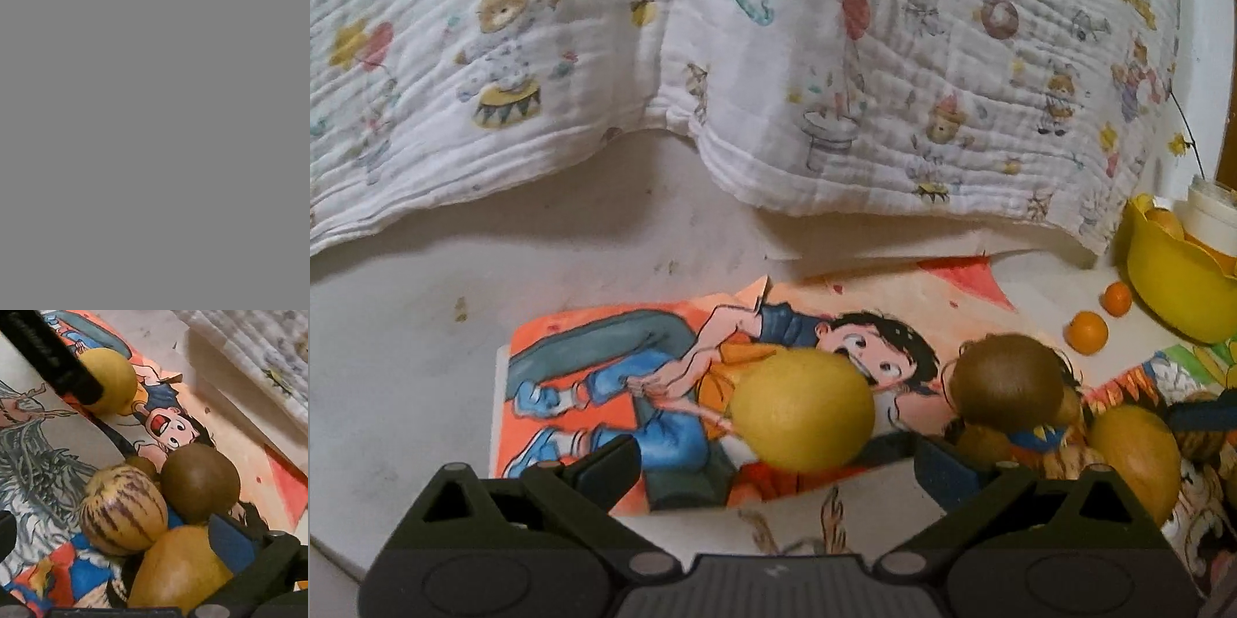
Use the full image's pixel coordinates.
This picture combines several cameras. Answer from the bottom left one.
Operator: Teleop here, how wide is the striped fruit seen at 123,511 so I can set the jaws in mm? Leave out the unit.
Robot: 51
Operator: From where this photo was taken, how far away is the striped fruit seen at 123,511 in mm? Leave out the unit.
Robot: 179
